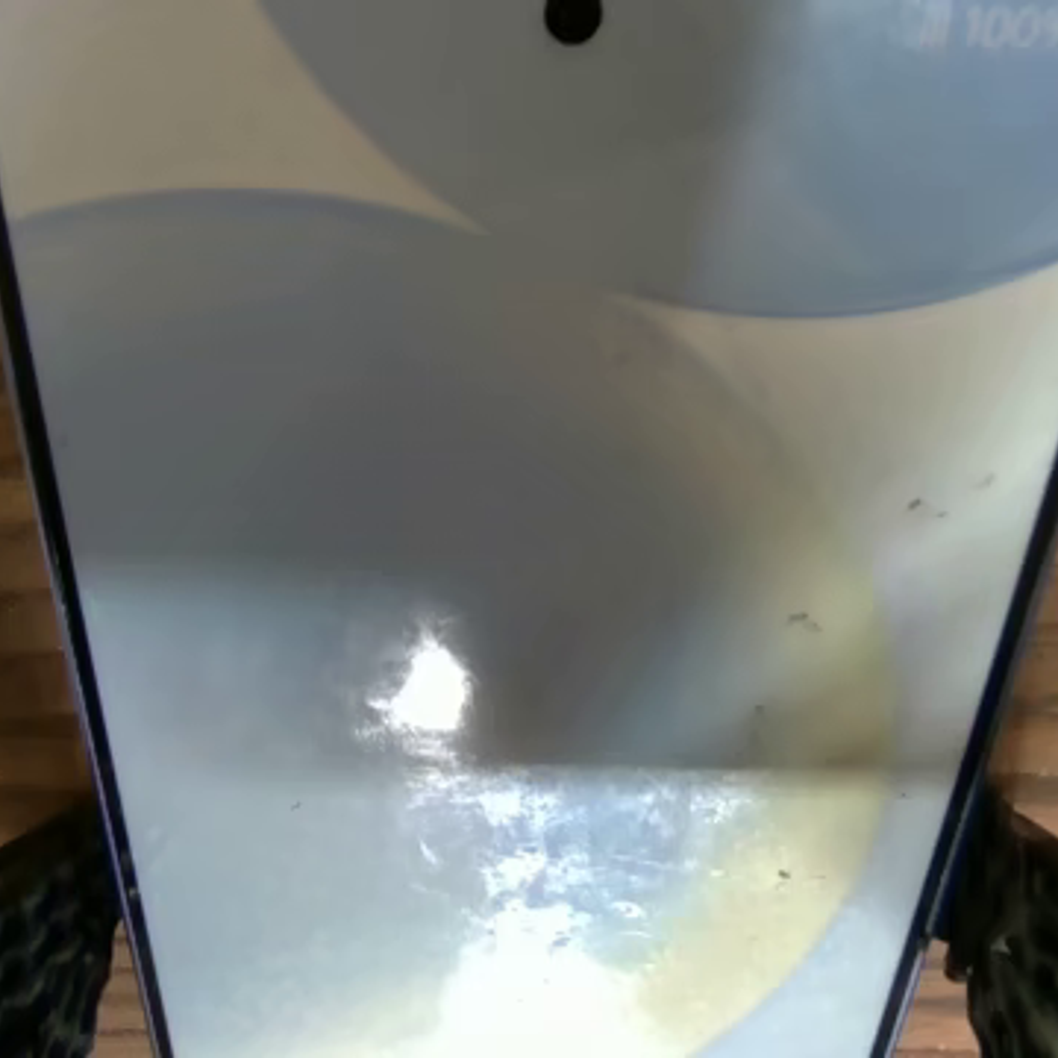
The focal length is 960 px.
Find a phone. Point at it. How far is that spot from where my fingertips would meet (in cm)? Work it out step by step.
Where the fingertips would meet: at (489, 870), depth ≈ 9.5 cm
Phone: at (565, 312), depth ≈ 6.3 cm
Ahead = object depth - fingertip depth = 6.3 - 9.5 = -3.2 cm
Right of the fingertips ≈ 0.5 cm
Down from the fingertips ≈ -4.8 cm
Distance = √(ahead² + right² + down²) = √((-3.2)² + 0.5² + (-4.8)²) = 5.8 cm
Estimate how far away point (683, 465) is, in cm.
6.8
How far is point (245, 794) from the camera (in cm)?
8.2
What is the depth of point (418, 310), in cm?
6.3
